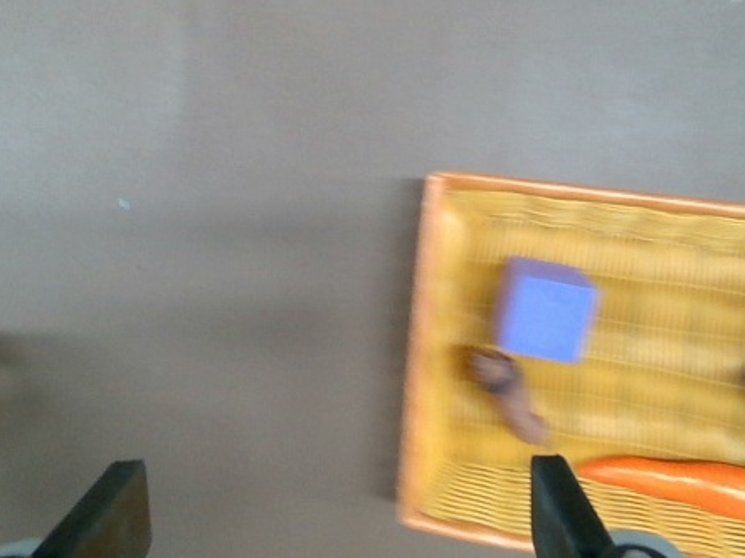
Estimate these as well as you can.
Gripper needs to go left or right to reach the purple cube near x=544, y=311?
right
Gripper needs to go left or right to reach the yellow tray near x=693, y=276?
right
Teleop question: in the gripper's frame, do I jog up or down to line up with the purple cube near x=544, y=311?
down
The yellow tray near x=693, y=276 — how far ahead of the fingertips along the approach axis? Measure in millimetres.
361 millimetres
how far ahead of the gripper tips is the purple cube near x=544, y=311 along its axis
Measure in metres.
0.317 metres
